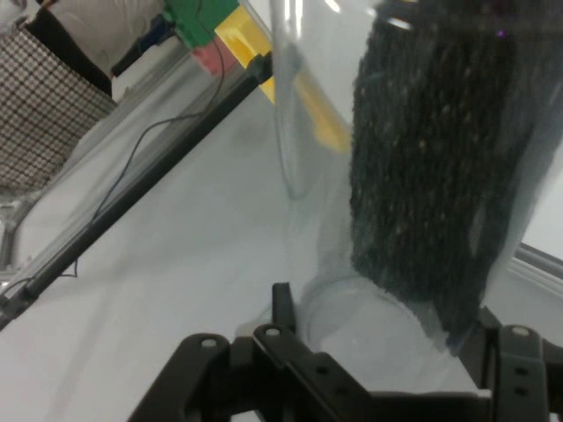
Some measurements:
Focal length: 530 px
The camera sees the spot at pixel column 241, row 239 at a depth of 1.23 m.
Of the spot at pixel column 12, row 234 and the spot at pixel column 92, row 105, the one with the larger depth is the spot at pixel column 12, row 234.
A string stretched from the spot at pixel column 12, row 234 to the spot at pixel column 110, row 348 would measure 1.06 m.
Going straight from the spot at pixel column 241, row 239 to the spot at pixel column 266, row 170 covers 0.22 m.
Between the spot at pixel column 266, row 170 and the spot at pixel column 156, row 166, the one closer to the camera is the spot at pixel column 156, row 166.
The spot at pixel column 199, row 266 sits 1.24 m from the camera.
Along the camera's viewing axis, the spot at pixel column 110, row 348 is 1.21 m out.
